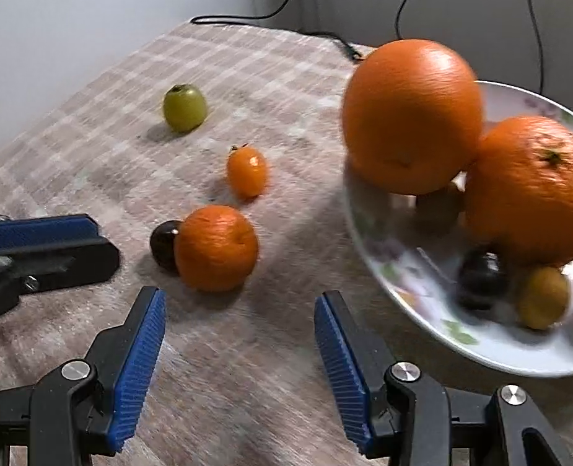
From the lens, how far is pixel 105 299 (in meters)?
0.181

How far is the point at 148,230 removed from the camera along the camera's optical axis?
0.209 metres

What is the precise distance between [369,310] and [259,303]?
0.051 meters

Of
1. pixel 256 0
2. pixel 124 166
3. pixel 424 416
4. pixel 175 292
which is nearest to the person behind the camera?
pixel 424 416

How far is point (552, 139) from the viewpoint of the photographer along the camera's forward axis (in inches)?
5.15

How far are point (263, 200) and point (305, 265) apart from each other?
0.050 meters

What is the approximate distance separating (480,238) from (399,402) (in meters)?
0.101

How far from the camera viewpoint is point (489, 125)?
207 mm

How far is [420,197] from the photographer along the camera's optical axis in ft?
0.582

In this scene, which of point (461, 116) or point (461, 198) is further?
point (461, 198)

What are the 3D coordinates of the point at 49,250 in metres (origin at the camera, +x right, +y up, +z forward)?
(-0.088, -0.008, 0.123)

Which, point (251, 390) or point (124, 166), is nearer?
point (251, 390)

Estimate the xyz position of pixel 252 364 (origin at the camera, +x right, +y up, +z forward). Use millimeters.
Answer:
(-13, -56, 156)

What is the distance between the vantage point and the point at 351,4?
1.757ft

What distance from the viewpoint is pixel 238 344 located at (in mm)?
162

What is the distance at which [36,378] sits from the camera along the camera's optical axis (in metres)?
0.151

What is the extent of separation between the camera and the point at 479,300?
0.136 m

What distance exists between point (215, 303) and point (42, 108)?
1.058ft

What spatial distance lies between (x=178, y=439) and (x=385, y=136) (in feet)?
0.476

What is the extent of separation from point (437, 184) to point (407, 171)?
0.015m

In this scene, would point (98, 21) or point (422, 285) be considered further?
point (98, 21)

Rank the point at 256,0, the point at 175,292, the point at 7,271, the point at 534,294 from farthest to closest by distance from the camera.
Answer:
the point at 256,0
the point at 175,292
the point at 534,294
the point at 7,271

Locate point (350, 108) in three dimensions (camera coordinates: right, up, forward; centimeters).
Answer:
(2.7, 5.0, 14.9)
